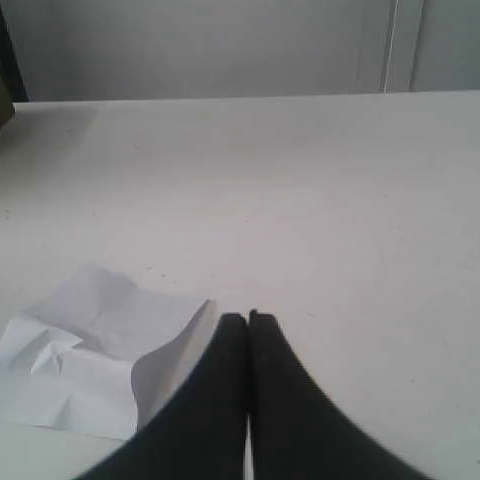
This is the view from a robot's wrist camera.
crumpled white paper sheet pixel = x=83, y=355
